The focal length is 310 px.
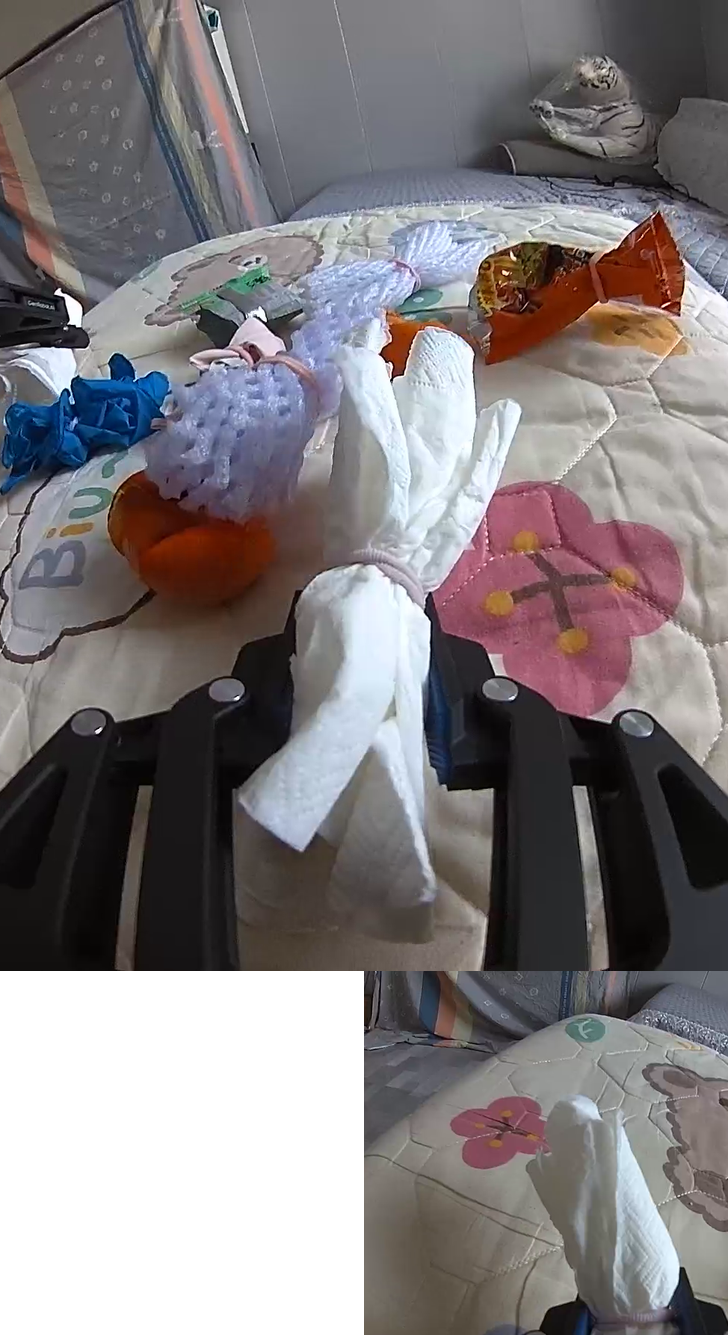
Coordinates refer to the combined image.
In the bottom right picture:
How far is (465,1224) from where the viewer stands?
0.558 ft

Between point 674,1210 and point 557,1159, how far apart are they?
101mm

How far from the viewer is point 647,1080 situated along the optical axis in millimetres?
302

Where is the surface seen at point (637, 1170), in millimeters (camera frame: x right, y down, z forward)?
(34, 6, 112)

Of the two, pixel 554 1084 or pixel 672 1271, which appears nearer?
pixel 672 1271

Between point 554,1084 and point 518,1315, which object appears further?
point 554,1084

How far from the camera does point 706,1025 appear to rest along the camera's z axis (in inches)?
36.54

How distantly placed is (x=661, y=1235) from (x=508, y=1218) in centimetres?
9.7

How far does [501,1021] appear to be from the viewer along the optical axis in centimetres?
163.3

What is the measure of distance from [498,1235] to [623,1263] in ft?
0.294

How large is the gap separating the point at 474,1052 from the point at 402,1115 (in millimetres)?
617

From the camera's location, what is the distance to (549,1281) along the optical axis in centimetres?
14.7

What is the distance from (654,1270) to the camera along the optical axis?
9.2cm

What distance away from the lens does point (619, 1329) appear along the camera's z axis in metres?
0.084

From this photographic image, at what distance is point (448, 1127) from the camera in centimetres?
23.0

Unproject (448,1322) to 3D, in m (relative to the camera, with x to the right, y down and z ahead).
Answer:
(-0.052, 0.077, 0.130)

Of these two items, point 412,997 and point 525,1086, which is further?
point 412,997
